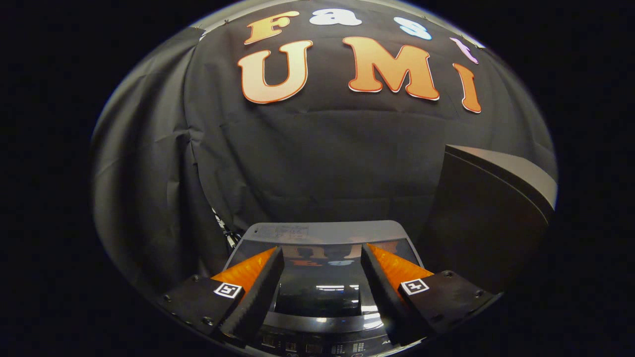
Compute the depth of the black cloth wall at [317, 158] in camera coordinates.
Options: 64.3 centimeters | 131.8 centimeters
64.3 centimeters
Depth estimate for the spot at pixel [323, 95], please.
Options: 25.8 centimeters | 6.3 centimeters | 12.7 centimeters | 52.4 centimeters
52.4 centimeters
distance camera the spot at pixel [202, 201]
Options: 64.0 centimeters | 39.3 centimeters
64.0 centimeters
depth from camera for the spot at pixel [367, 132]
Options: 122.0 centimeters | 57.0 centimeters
57.0 centimeters
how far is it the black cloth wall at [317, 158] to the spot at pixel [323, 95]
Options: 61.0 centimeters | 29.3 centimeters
29.3 centimeters
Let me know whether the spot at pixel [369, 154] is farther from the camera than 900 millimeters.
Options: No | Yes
No
